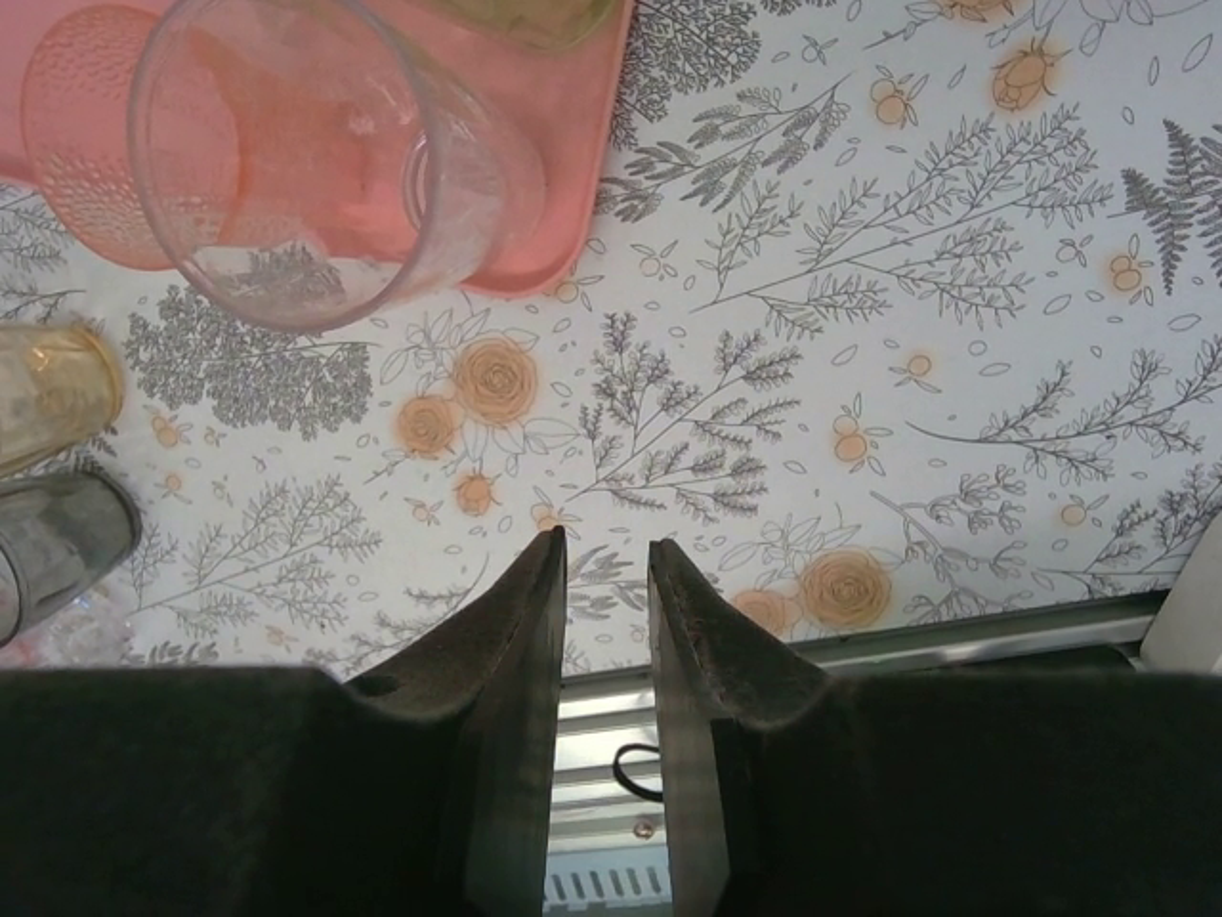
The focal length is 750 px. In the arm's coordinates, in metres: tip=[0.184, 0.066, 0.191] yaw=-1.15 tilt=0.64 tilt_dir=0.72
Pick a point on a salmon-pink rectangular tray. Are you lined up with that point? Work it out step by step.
Salmon-pink rectangular tray: pixel (558, 96)
Going straight down, the gripper lands at: (702, 393)
Error right in the image ≈ -0.060 m
Error up in the image ≈ 0.117 m
Image right, in the arm's axes = (cos(yaw), sin(yaw)) = (cos(-1.15), sin(-1.15)) = (0.408, -0.913)
Image up, in the arm's axes = (-sin(yaw), cos(yaw)) = (0.913, 0.408)
Move = error right * image right + error up * image up = -0.060 * (0.408, -0.913) + 0.117 * (0.913, 0.408) = (0.082, 0.103) m
New position = tip + move = (0.184, 0.066) + (0.082, 0.103) = (0.266, 0.169) m
Distance to move = sqrt(0.082^2 + 0.103^2) = 0.132 m
Lined up (within 0.02 m)? 0.132 >= 0.02, so no
